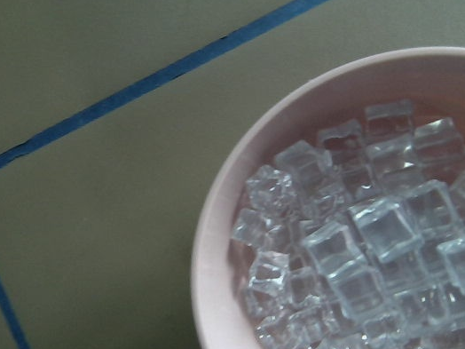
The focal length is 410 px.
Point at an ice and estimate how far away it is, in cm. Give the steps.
Position in the image: (383, 223)
Edge pixels: (373, 203), (401, 254)
Span in the image = √((401 − 373)² + (254 − 203)²) = 58 px
Physical span ≈ 3.0 cm
Depth = focal length × physical span / span in the image = 410 × 3.0 / 58 = 21.2 cm
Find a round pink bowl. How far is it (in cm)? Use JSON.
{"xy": [456, 83], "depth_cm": 18.5}
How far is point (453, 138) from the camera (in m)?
0.210
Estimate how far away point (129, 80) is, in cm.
28.7
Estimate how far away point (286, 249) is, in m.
0.225
